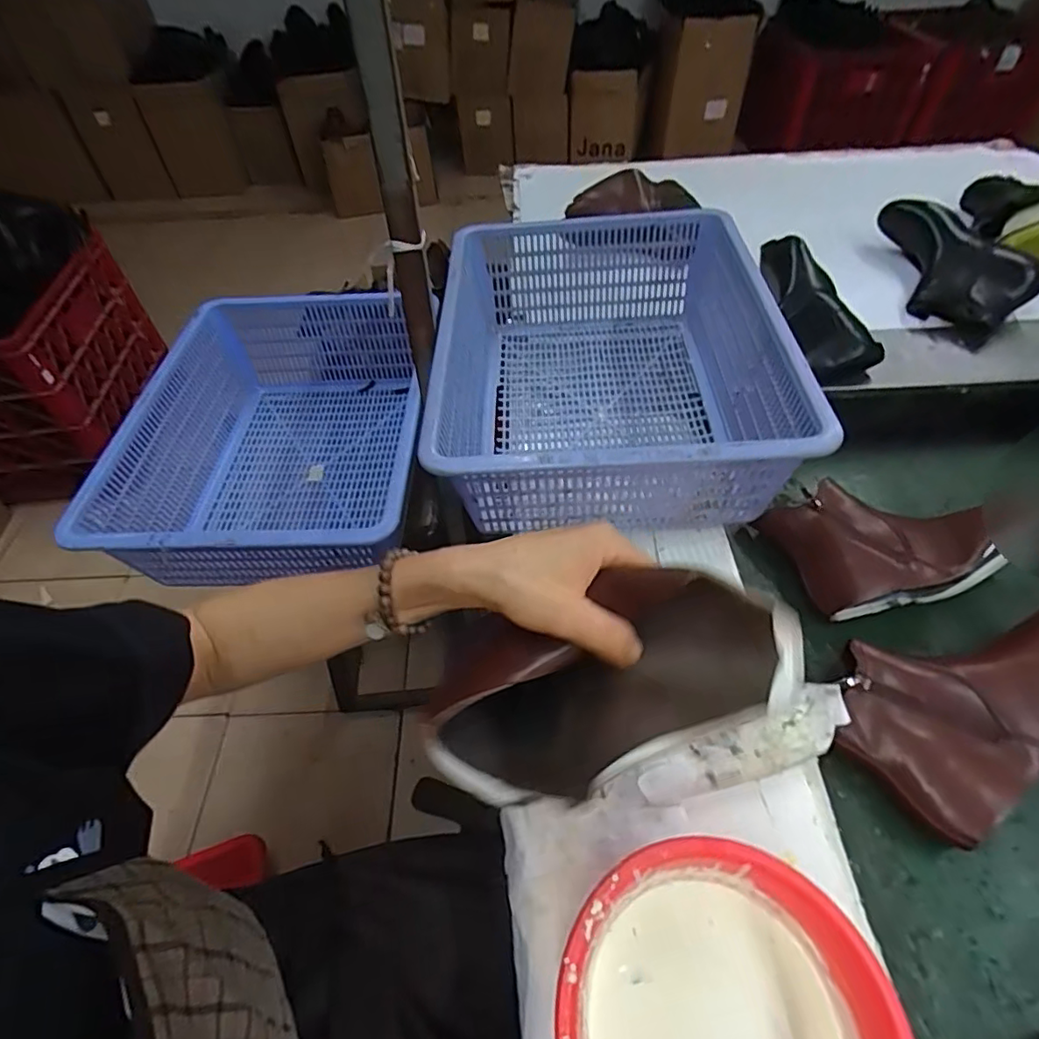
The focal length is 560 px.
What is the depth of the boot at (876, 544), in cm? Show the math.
Opposite edges: (753, 523), (1006, 562)
True size ≈ 27.7 cm
Apparent size = √((1006 − 753)² + (562 − 523)²) = 256 px
Depth = focal length × true size ÷ apparent size = 560 × 27.7 ÷ 256 = 60.6 cm
